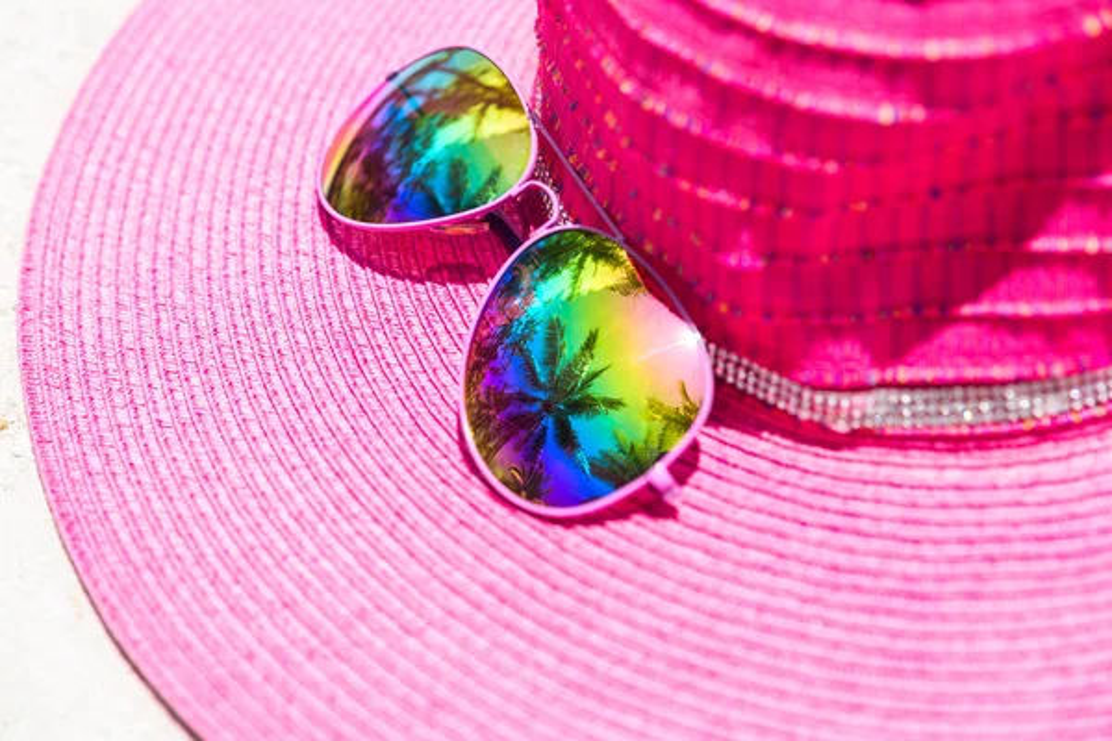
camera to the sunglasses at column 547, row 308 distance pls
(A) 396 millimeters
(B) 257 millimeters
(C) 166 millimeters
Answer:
A
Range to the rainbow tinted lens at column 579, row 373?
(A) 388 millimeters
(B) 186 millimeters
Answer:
A
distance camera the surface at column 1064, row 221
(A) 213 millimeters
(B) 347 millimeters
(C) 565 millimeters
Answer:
B
